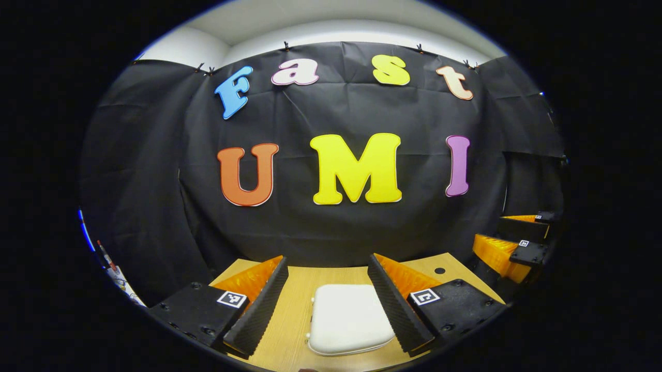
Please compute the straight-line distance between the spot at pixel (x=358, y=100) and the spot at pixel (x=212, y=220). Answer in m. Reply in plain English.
Straight-line distance, the spot at pixel (x=358, y=100) to the spot at pixel (x=212, y=220): 0.894 m.
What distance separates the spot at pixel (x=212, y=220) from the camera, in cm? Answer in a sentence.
In camera coordinates, the spot at pixel (x=212, y=220) has a depth of 62.5 cm.
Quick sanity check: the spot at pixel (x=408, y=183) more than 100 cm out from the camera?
no
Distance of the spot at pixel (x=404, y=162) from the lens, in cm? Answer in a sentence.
The spot at pixel (x=404, y=162) appears at a camera distance of 57.8 cm.
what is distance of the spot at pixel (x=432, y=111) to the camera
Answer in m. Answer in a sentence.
The z-distance from the camera to the spot at pixel (x=432, y=111) is 0.546 m.
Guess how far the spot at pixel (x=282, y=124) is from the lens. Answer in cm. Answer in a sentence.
The spot at pixel (x=282, y=124) appears at a camera distance of 59.7 cm.
